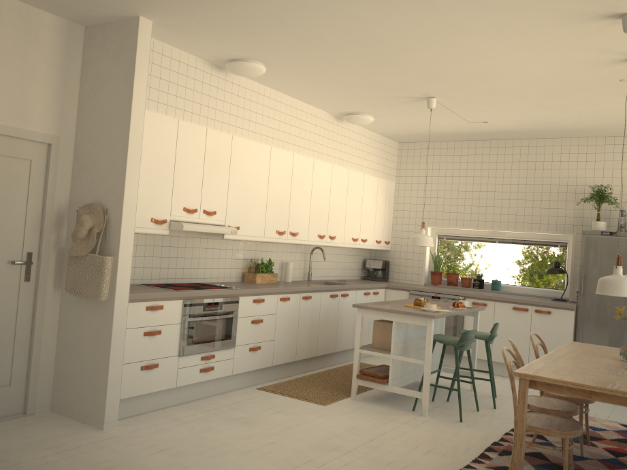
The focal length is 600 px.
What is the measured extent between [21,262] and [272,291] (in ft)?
7.55

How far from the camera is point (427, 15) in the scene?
3.84 metres

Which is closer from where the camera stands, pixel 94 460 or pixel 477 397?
pixel 94 460

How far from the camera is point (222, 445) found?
4.07 meters

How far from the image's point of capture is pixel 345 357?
7.23 meters

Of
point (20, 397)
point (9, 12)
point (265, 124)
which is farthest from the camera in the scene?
point (265, 124)

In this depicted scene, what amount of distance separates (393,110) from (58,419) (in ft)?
14.5

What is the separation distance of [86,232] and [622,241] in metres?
5.40

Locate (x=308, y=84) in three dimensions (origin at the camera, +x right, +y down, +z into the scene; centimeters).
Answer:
(-5, -144, 572)

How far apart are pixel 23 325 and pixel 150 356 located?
0.92 m

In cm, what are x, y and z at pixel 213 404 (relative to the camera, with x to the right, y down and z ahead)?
(-83, 140, 502)

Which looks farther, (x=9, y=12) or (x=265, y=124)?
(x=265, y=124)

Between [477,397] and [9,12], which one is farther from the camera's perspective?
[477,397]

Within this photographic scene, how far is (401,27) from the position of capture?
407 cm

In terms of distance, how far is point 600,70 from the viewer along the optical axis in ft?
15.3

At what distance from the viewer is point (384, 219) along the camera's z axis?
828 cm

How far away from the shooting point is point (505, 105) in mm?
5969

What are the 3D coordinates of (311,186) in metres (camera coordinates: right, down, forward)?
(-0.02, -0.55, 6.70)

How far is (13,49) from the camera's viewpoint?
4080 millimetres

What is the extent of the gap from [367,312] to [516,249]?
10.3 ft

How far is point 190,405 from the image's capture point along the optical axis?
4.95 m

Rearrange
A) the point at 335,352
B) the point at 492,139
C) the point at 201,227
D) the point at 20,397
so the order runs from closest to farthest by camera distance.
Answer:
the point at 20,397 → the point at 201,227 → the point at 335,352 → the point at 492,139

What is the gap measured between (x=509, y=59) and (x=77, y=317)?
3749 mm
